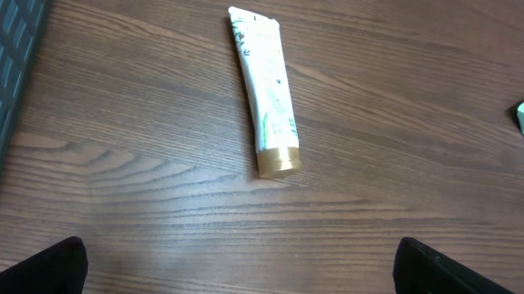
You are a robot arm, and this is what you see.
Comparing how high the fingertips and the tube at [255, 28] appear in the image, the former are lower.
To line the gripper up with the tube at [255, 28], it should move 0.024 meters right and 0.048 meters up.
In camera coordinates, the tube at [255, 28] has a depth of 0.357 meters.
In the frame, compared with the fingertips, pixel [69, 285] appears lower.
